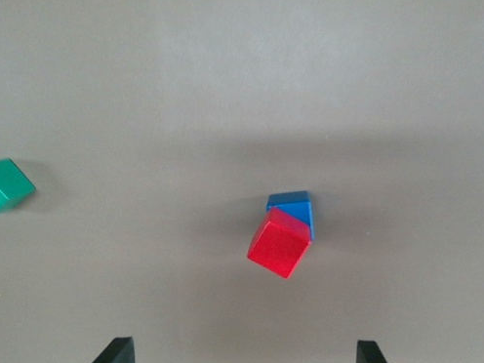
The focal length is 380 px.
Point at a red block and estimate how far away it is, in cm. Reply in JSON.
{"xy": [281, 242], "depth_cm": 38.7}
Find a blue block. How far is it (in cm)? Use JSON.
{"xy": [296, 203], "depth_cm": 42.3}
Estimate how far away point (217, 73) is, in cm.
43.1
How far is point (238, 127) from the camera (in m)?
0.45
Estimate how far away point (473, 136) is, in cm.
43.8
